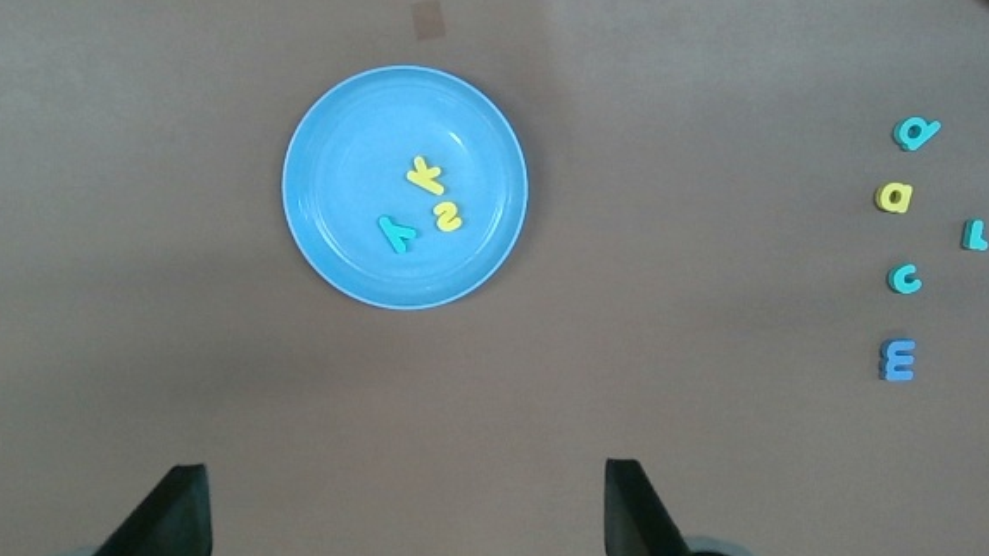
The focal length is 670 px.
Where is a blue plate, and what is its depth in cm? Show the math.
Position in the image: (406, 171)
Endpoints: (283, 187), (527, 187)
Span in pixels = 527 - 283 = 244 px
Actual span ≈ 19.7 cm
Depth = focal length · actual span / span in pixels = 670 · 19.7 / 244 = 54.1 cm
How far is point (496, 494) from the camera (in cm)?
60.1
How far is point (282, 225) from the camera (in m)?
0.567
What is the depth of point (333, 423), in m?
0.592
